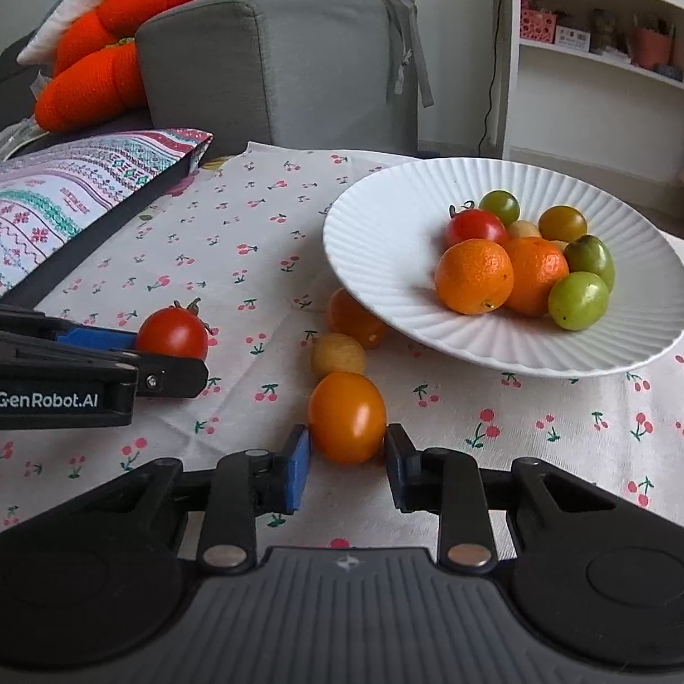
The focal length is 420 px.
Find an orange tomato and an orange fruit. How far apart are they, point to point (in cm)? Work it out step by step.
Orange tomato: at (344, 411), depth ≈ 14.6 cm
Orange fruit: at (475, 275), depth ≈ 17.7 cm
Offset across the image ≈ 7.9 cm
Depth offset = 17.7 - 14.6 = 3.1 cm
Distance = √(offset across the image² + depth offset²) = √(7.9² + 3.1²) = 8.5 cm
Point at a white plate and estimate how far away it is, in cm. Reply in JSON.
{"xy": [384, 227], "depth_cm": 24.3}
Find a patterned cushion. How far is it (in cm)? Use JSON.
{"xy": [69, 176], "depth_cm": 30.7}
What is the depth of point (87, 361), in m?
0.107
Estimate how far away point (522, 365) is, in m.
0.140
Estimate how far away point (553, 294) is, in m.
0.178
